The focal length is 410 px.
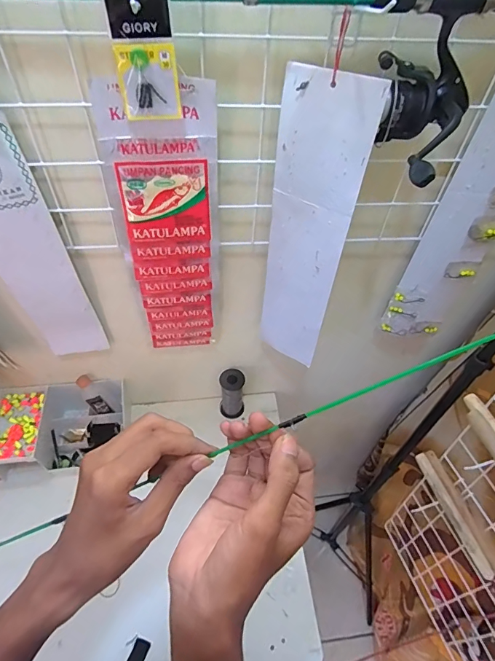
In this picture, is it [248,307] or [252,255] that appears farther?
[248,307]

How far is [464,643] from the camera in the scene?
75.7 cm

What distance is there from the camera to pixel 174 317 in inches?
24.76

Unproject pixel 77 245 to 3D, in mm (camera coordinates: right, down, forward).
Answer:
(-223, -111, 532)

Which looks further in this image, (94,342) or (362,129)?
(94,342)

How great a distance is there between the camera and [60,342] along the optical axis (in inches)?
25.62

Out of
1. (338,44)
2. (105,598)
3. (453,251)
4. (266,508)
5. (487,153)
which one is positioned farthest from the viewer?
(105,598)

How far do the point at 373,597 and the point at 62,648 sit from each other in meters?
0.89

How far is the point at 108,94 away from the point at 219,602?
16.69 inches

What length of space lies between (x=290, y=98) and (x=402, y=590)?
3.766 ft

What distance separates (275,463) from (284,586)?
0.52 m

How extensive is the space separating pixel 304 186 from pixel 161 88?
178 millimetres

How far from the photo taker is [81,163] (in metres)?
0.44

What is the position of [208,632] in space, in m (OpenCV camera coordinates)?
(-0.024, 0.182, 0.246)

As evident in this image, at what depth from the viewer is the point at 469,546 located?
598mm

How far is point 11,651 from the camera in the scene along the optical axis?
0.27 m

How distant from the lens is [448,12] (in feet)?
1.13

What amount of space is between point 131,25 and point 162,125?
94 mm

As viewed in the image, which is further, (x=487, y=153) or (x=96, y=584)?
(x=487, y=153)

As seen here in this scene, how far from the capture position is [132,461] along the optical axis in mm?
274

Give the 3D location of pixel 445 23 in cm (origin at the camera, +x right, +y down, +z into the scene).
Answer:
(17.2, -26.7, 35.5)

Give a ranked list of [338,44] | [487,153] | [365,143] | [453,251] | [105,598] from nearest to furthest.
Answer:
[338,44] < [365,143] < [487,153] < [453,251] < [105,598]

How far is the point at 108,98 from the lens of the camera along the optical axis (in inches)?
15.12
